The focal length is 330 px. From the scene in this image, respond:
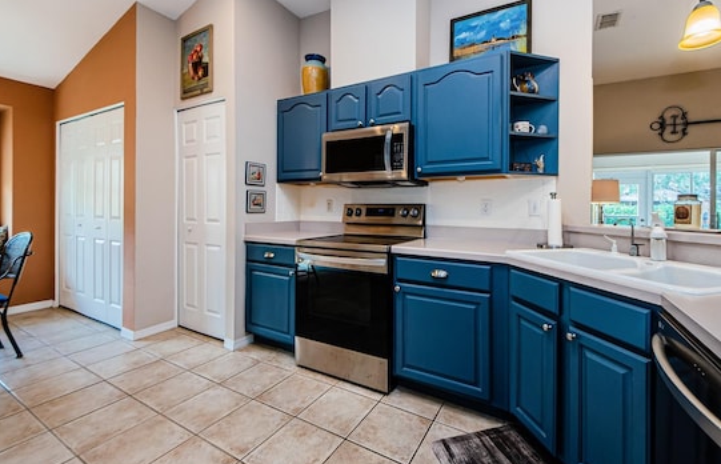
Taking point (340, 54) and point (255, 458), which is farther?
point (340, 54)

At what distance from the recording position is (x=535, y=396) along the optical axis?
5.02 feet

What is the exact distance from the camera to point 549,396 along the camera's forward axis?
143 cm

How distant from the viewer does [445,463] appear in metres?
1.52

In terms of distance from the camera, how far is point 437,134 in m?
2.17

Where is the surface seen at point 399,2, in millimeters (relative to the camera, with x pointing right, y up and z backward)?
(297, 1725, -2407)

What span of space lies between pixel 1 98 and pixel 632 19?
251 inches

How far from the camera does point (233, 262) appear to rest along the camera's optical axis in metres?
2.76

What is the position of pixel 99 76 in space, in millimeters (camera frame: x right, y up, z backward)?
(-2486, 1497, -3286)

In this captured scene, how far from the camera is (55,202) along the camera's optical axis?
398 centimetres

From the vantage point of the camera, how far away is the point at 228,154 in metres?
2.74

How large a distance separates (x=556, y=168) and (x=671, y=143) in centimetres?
339

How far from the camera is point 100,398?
84.5 inches

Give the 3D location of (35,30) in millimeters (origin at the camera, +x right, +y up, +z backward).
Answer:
(-2968, 1863, -3170)

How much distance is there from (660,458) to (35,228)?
5379mm

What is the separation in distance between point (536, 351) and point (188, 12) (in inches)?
151

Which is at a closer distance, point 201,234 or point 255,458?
point 255,458

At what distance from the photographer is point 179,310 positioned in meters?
3.23

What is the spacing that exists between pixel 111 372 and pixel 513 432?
262 centimetres

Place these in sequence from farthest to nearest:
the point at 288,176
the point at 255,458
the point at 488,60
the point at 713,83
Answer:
1. the point at 713,83
2. the point at 288,176
3. the point at 488,60
4. the point at 255,458

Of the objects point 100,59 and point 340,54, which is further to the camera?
point 100,59

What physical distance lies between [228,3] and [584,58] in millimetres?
2696

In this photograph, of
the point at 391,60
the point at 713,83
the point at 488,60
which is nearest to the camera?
the point at 488,60
